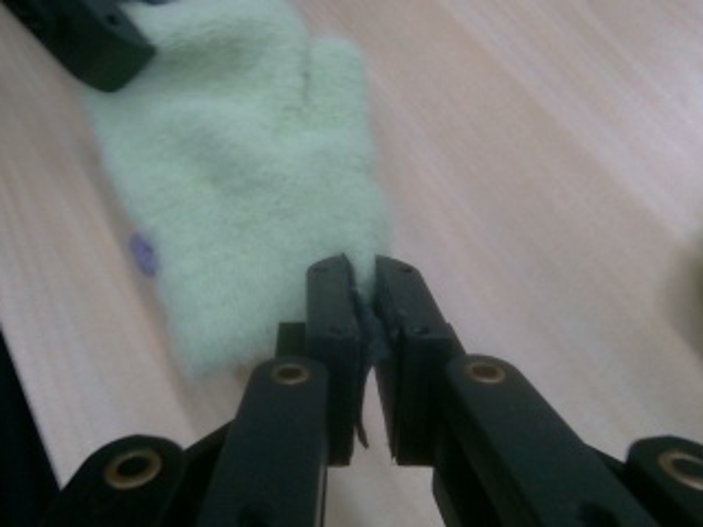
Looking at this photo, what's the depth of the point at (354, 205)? Roughly 114 millimeters from the viewpoint.
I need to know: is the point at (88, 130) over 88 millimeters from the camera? yes
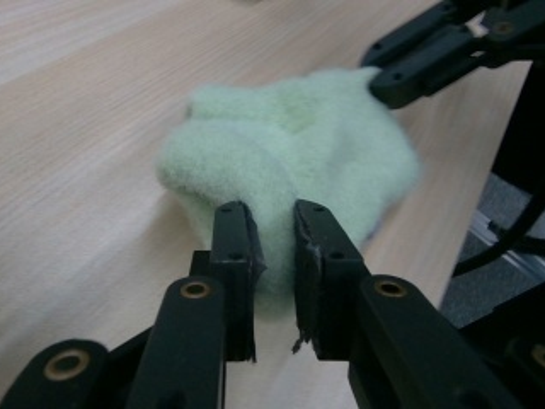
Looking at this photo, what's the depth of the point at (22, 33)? Roughly 146 millimeters from the viewpoint.
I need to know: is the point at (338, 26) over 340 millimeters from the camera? no
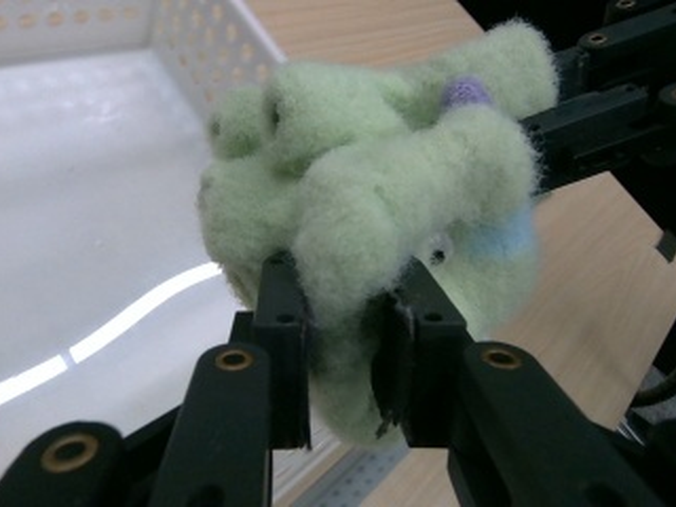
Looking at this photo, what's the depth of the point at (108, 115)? Roughly 258 millimeters from the viewpoint.
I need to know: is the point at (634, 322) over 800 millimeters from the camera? no
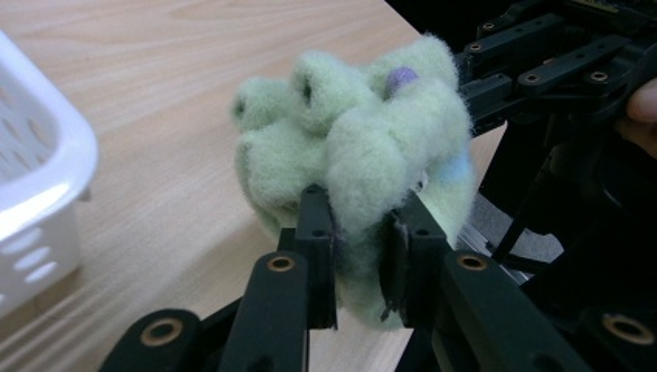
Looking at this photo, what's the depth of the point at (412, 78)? Roughly 97 millimeters from the viewpoint.
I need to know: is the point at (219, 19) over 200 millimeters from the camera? yes
